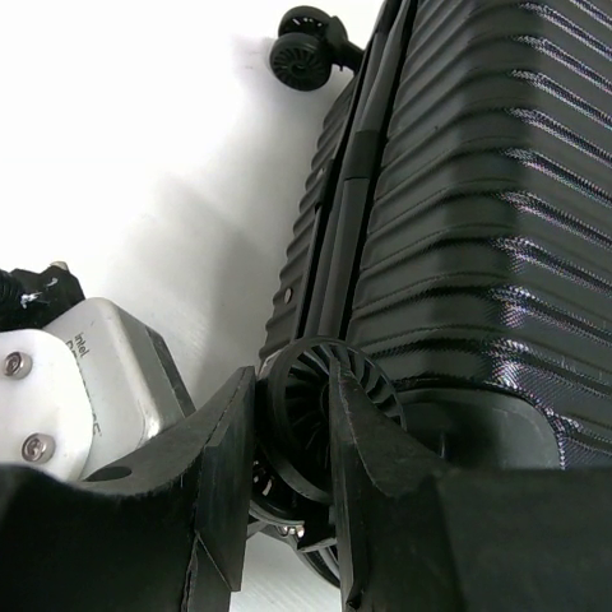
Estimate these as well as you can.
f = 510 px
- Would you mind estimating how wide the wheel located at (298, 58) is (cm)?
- Around 5.0 centimetres.
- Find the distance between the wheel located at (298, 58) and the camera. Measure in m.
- Around 0.396 metres.
